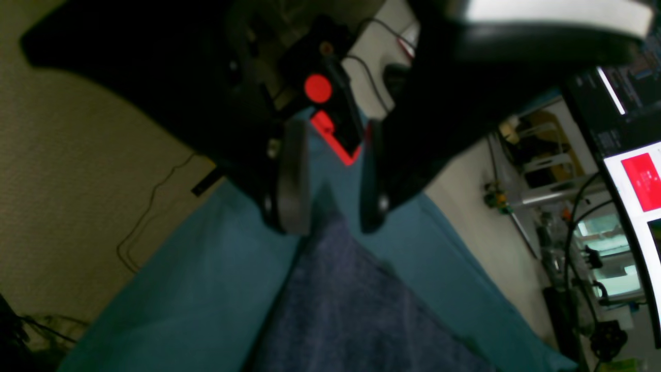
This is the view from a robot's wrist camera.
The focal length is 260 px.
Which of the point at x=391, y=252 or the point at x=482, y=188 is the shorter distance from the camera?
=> the point at x=391, y=252
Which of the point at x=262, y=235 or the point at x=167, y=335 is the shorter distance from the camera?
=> the point at x=167, y=335
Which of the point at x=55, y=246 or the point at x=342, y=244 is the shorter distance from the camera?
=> the point at x=342, y=244
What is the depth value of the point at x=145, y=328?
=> 12.3 cm
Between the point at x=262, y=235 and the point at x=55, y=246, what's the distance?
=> 83.2 cm
